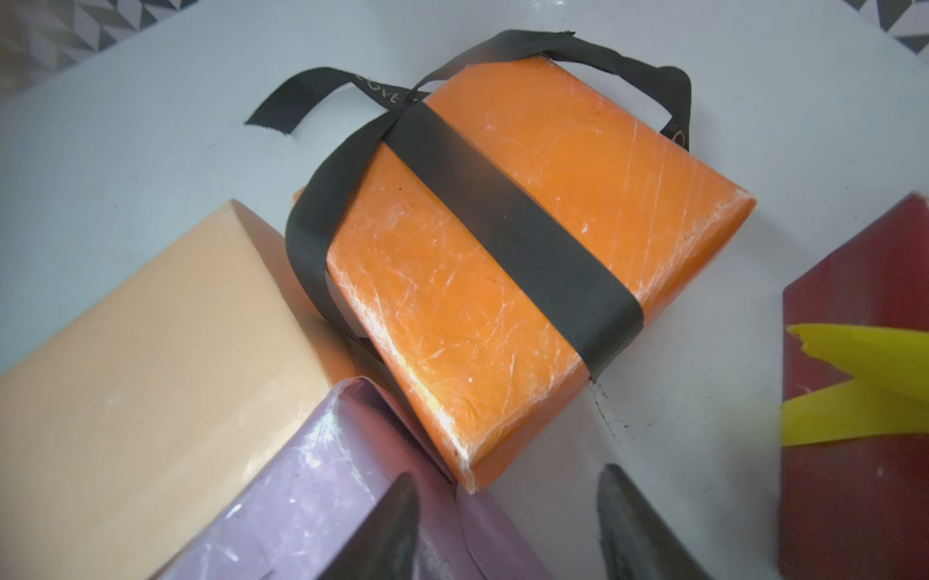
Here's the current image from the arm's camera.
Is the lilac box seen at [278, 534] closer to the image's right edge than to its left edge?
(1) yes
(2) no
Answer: 2
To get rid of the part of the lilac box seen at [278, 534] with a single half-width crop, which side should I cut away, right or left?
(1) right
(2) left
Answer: 2
